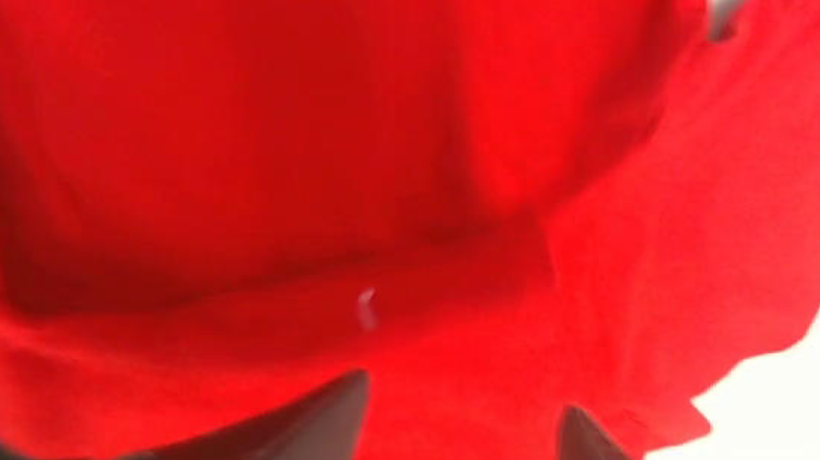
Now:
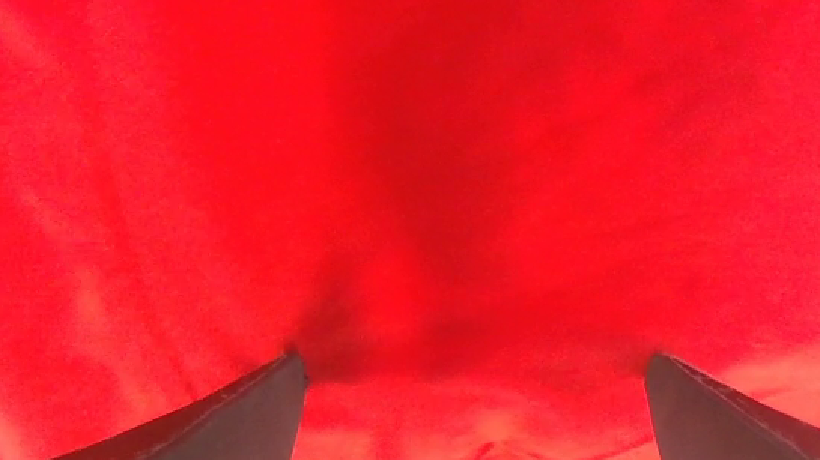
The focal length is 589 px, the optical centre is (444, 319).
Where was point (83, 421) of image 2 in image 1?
out of view
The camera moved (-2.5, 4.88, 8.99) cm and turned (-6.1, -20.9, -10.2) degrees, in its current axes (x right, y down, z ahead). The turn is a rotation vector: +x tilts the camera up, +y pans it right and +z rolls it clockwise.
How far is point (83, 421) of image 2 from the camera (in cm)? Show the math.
In image 1: out of view, so can't triangulate
Depth by eye ≈ 14.7 cm
